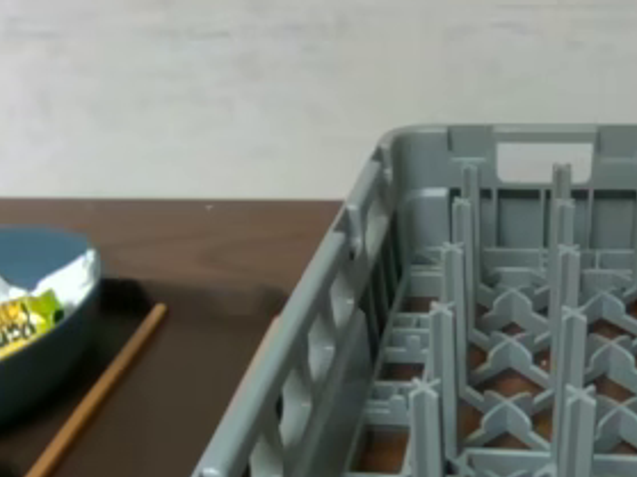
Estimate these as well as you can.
More than 110cm between the camera and pixel 583,170? Yes or no? No
Which sits further from the lens, pixel 113,49 or pixel 574,352? Use a full sentence. Checking pixel 574,352 against pixel 113,49, the farther from the camera turns out to be pixel 113,49.
Which of the two, pixel 23,163 or pixel 170,359, is further from the camera? Use a full sentence. In this photo, of pixel 23,163 and pixel 170,359, the more distant one is pixel 23,163.
Give me the range from the camera to pixel 364,42. Use a full sentence. Pixel 364,42 sits 57.7cm from the camera.
Estimate depth: pixel 517,327. Use a full sentence. Pixel 517,327 is at a depth of 42.5cm.
Length of the straight line joining pixel 170,359 and pixel 113,49? Use a full sentence. Measured in 3D, the distance from pixel 170,359 to pixel 113,49 is 29.7cm.
Calculate the distance from pixel 364,42 to pixel 583,170. Use a full sentence. Pixel 583,170 lies at a distance from pixel 364,42 of about 20.0cm.
